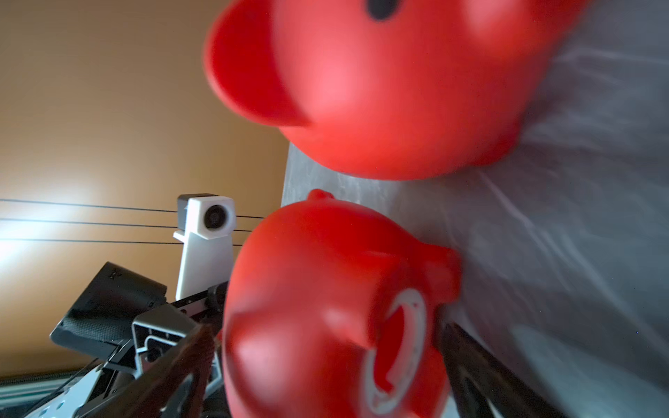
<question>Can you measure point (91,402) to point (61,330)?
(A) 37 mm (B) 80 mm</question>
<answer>B</answer>
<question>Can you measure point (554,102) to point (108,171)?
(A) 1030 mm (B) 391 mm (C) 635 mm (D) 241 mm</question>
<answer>C</answer>
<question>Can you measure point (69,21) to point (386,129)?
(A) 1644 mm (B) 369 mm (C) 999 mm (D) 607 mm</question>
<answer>D</answer>
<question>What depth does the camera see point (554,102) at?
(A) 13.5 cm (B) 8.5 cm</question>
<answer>B</answer>
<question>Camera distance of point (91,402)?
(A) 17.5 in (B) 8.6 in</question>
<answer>B</answer>
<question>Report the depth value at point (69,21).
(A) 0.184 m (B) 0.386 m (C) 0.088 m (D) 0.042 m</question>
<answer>B</answer>
